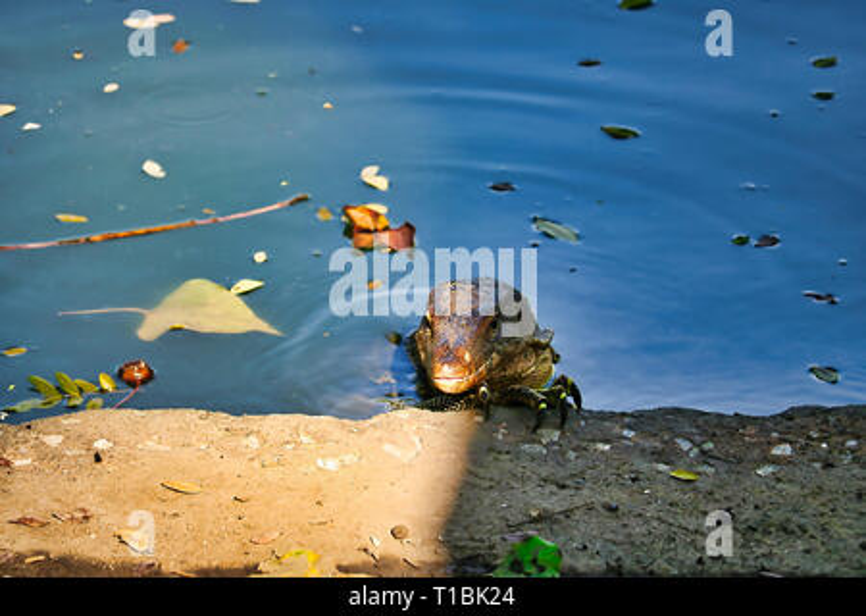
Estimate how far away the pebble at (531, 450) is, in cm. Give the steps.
Edges: (519, 448), (547, 450)
True size ≈ 11.0 cm
Size in pixels = √((547 − 519)² + (450 − 448)²) = 28 px
Focal length ≈ 920 px
Depth = focal length × true size / size in pixels = 920 × 11.0 / 28 = 361.4 cm
